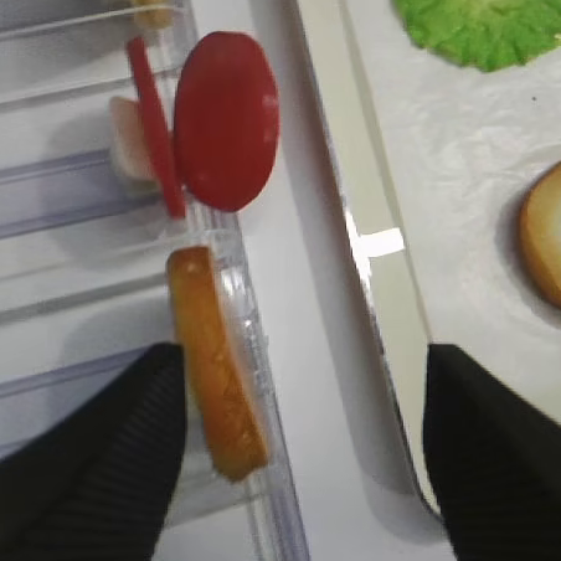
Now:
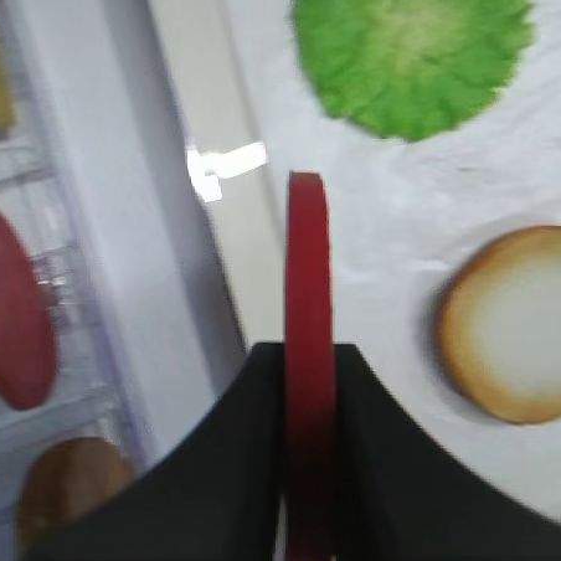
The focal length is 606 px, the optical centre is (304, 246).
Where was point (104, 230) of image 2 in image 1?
hidden
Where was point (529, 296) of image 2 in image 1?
out of view
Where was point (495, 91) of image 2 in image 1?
[555, 37]
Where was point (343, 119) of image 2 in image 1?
[427, 49]
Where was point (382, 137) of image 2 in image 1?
[461, 66]
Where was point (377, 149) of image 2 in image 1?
[457, 75]
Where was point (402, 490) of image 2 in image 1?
on the gripper
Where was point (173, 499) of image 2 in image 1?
on the gripper
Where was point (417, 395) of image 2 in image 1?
[500, 296]
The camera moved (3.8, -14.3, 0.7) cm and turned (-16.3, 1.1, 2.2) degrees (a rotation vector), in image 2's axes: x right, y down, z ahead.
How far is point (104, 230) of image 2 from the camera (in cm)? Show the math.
In image 1: hidden, so can't triangulate
Estimated depth ≈ 28.4 cm
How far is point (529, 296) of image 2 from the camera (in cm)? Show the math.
In image 1: out of view, so can't triangulate
Estimated depth ≈ 29.4 cm
